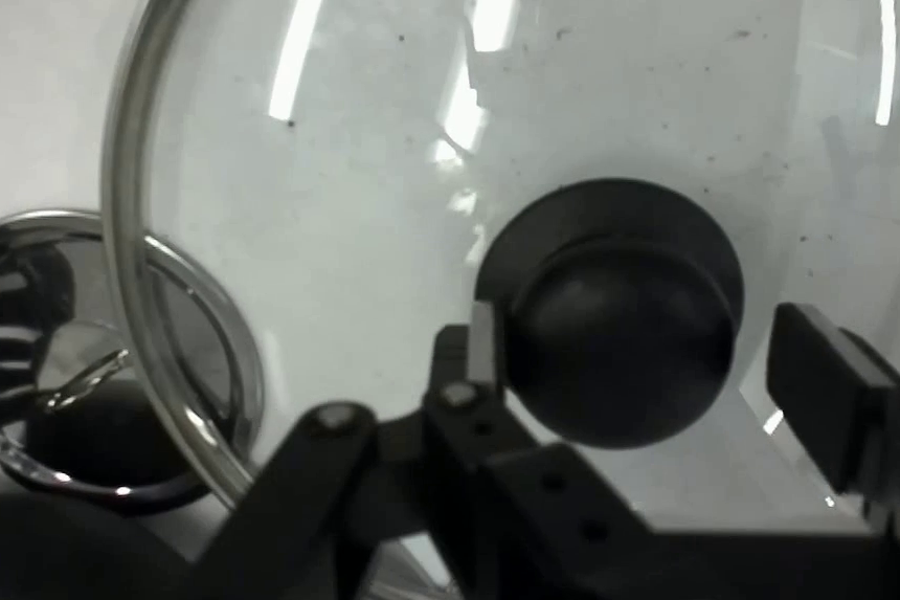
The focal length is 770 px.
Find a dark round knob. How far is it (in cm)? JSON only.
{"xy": [623, 326], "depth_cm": 16.1}
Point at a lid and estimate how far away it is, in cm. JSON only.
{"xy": [427, 53], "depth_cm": 19.4}
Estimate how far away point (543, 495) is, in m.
0.094
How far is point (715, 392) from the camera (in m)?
0.167
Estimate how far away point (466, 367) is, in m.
0.141
